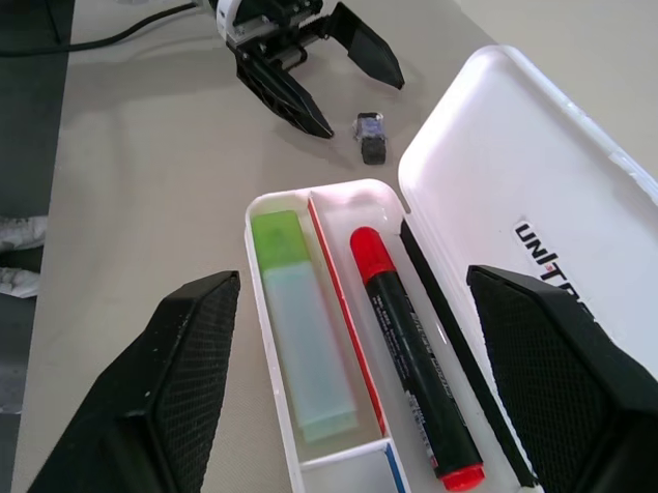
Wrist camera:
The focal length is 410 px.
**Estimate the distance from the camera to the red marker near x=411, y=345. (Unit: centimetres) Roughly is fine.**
about 18 cm

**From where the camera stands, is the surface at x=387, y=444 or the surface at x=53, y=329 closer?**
the surface at x=387, y=444

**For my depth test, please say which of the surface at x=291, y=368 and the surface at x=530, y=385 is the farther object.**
the surface at x=291, y=368

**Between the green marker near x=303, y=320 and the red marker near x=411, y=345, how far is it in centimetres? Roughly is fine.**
about 5 cm

